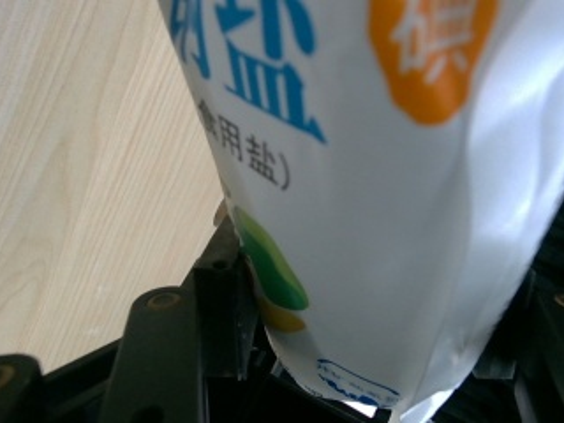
Input: How far off is the point at x=293, y=168 from whoever took this picture? Answer in a sentence.
Output: Its depth is about 5.5 cm.
Input: Is the point at x=381, y=279 more remote from the camera than the point at x=0, y=180? (Y/N)
Output: N
Input: Does the point at x=148, y=159 appear closer to the camera than the point at x=362, y=282 in this picture? (Y/N)
Output: N
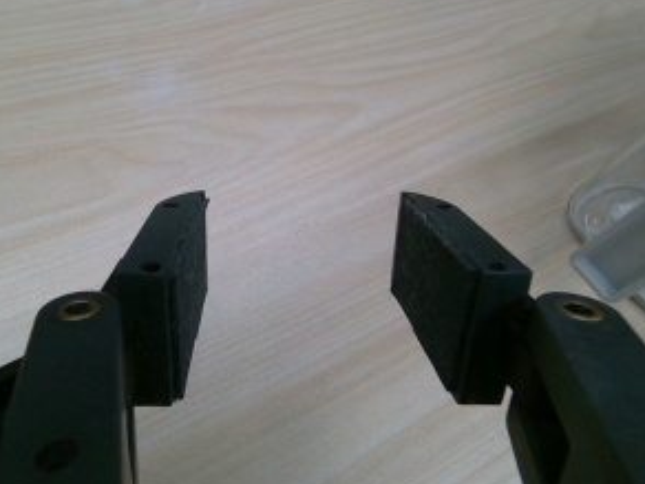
Input: How far off is the point at x=283, y=144 from whoever took this picture? Answer in a sentence.
Output: Its depth is about 21.5 cm.
Input: Is the point at x=122, y=171 more remote from the camera than the point at x=281, y=104? (Y/N)
Output: N
Input: Does the point at x=314, y=184 appear closer to the camera than the point at x=292, y=401 in this picture? (Y/N)
Output: N
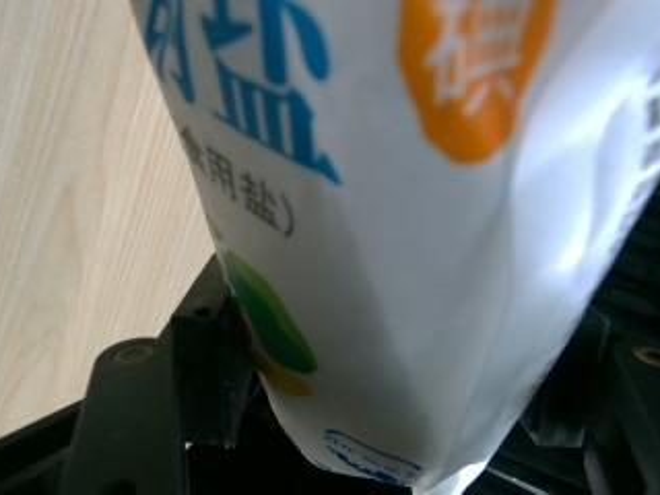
Input: How far off is the point at x=27, y=246 from whoever took this picture? Answer in a sentence.
Output: Its depth is about 18.8 cm.
Input: Is the point at x=533, y=120 more remote from the camera than the point at x=163, y=172? (Y/N)
Output: N
Input: Does the point at x=54, y=295 appear closer to the camera than the point at x=401, y=399 in this picture? (Y/N)
Output: N
